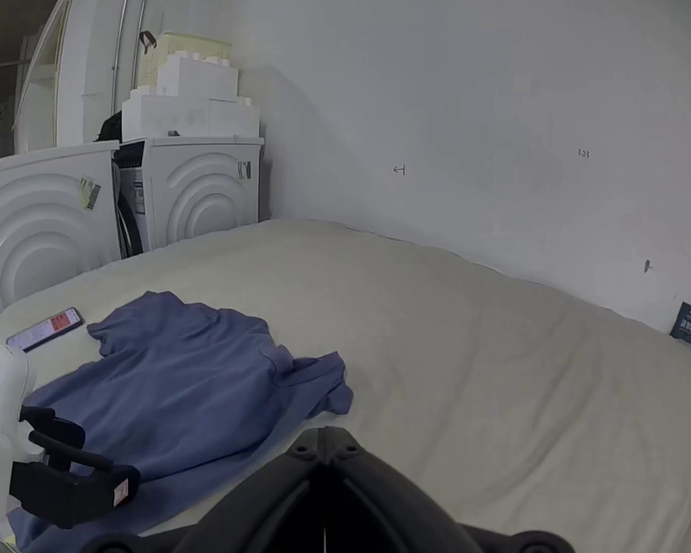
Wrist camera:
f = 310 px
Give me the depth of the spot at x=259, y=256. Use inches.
Close to 30.3 in.
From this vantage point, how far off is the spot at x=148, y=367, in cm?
Looks like 32.4 cm.
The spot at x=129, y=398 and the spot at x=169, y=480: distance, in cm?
Close to 12.4 cm.
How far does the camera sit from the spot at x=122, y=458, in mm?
Estimated at 205 mm.
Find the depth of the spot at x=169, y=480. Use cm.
About 19.8 cm.
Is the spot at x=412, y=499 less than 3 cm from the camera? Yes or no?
No
